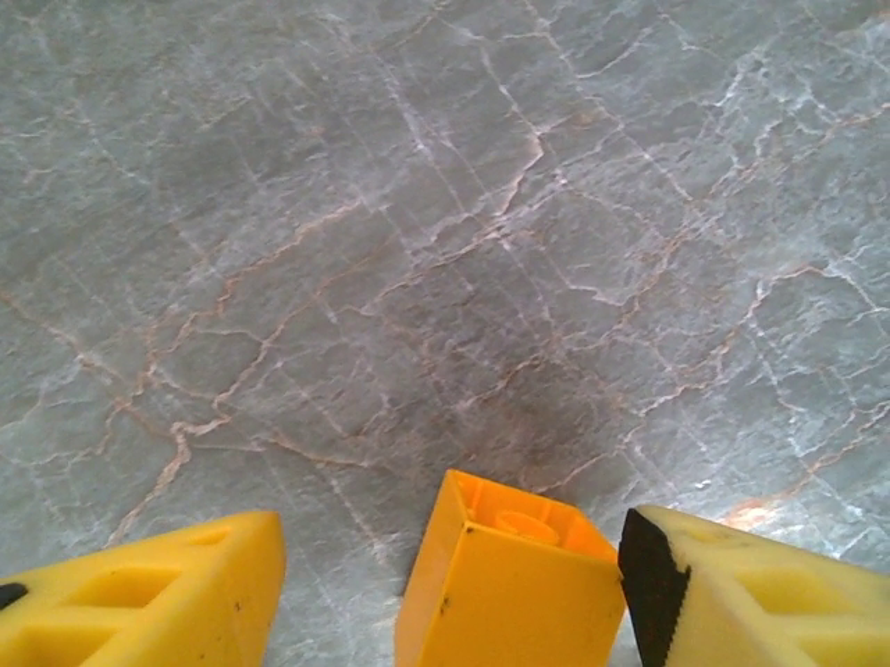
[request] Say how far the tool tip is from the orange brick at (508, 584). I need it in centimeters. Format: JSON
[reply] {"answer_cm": 1.3}
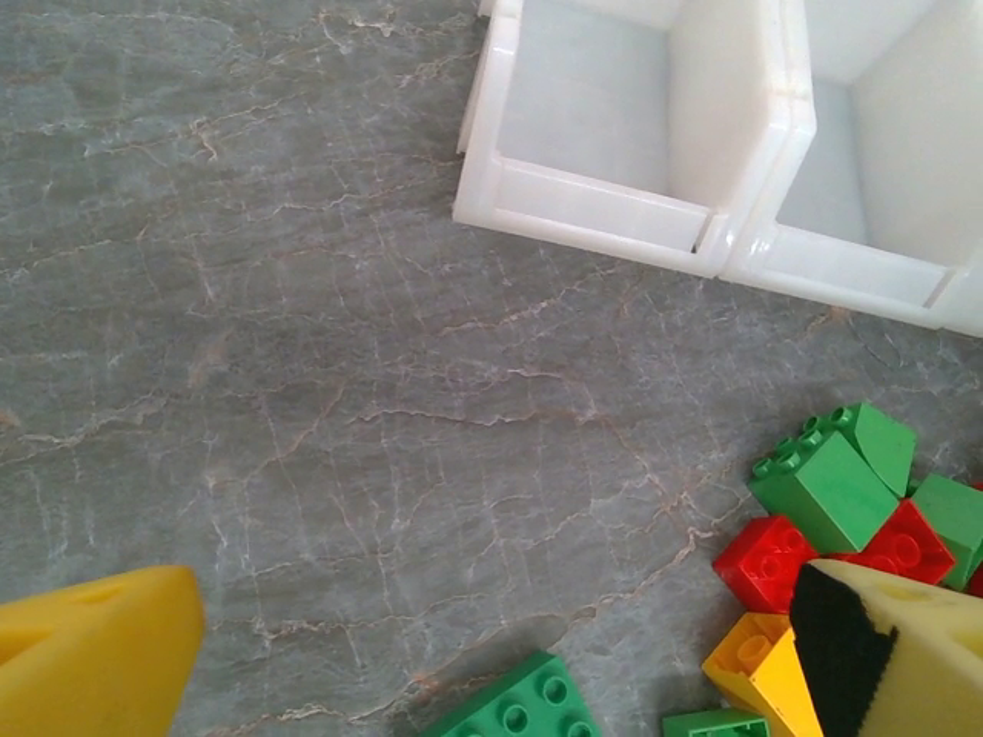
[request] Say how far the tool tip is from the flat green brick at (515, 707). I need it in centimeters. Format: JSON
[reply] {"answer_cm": 12.9}
